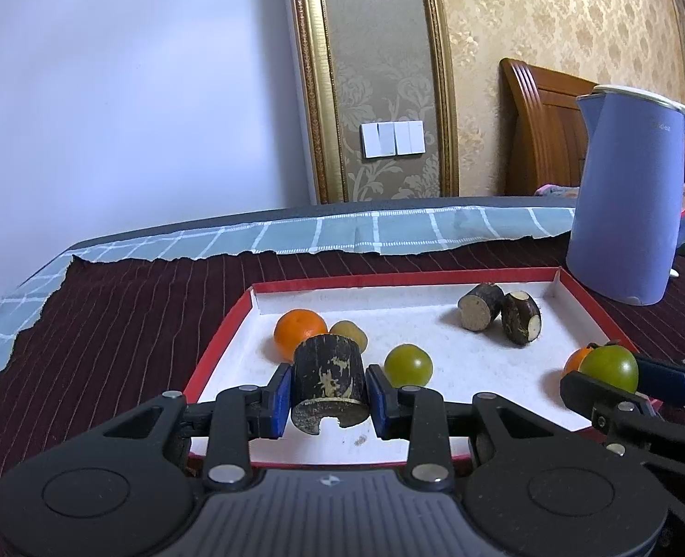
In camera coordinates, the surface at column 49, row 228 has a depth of 77.0 centimetres.
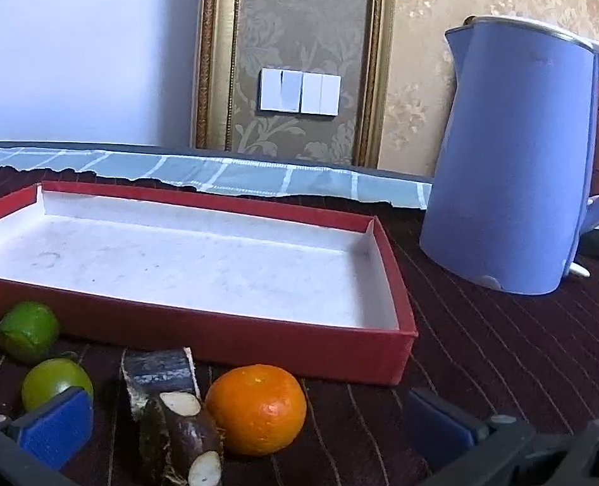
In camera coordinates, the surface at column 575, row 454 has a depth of 6.8 centimetres.
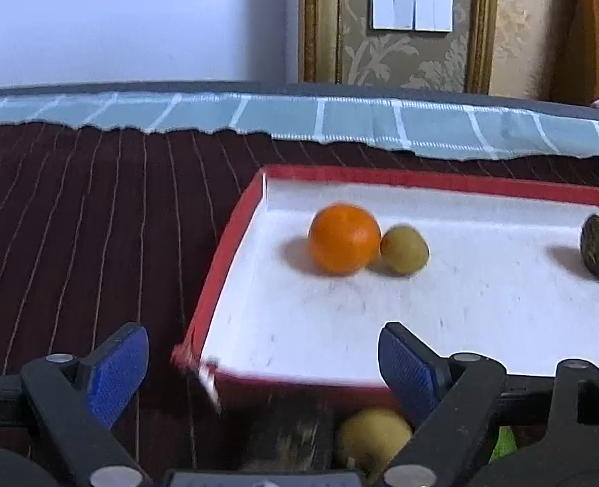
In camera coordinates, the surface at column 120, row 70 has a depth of 87.3 centimetres.
